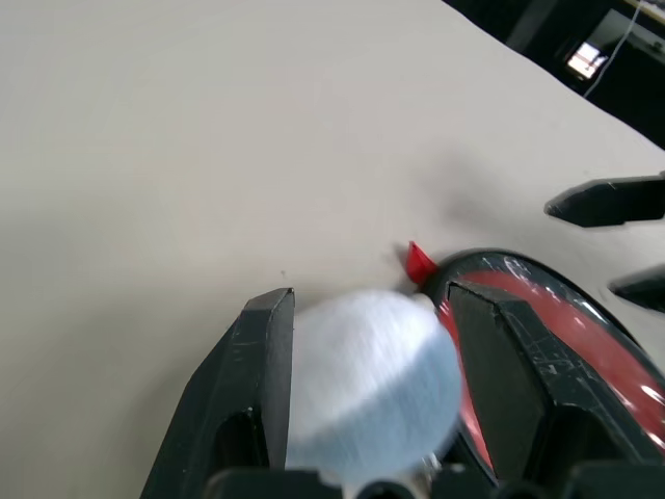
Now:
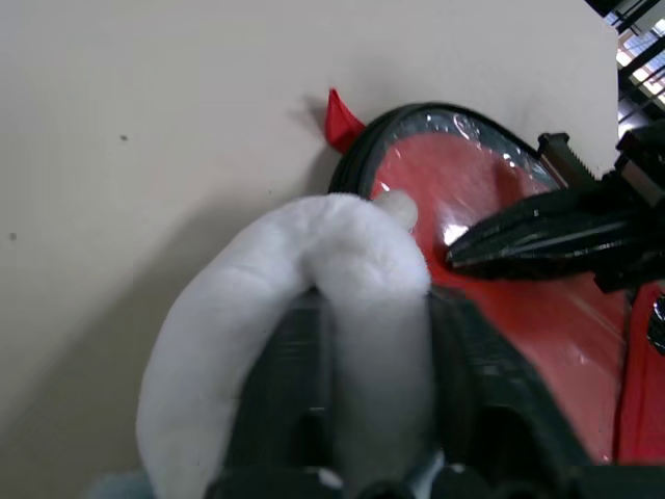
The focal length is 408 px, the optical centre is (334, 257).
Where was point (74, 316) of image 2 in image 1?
hidden
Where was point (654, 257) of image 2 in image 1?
out of view
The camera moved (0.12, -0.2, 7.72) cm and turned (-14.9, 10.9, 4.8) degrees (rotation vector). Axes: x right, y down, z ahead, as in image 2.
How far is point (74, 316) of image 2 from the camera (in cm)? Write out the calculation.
Match in image 1: hidden, so can't triangulate
Depth by eye ≈ 10.8 cm
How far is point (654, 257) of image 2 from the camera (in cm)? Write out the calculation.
Match in image 1: out of view, so can't triangulate
Depth by eye ≈ 15.7 cm
